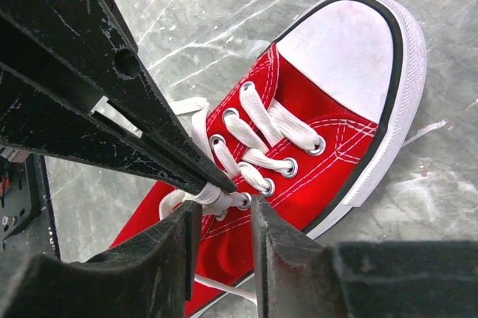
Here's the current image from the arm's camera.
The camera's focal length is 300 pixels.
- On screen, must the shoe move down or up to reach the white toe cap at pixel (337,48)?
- up
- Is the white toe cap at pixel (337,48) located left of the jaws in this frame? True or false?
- false
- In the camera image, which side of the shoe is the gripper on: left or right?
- left
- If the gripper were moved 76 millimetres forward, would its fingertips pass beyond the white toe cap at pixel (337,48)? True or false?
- true
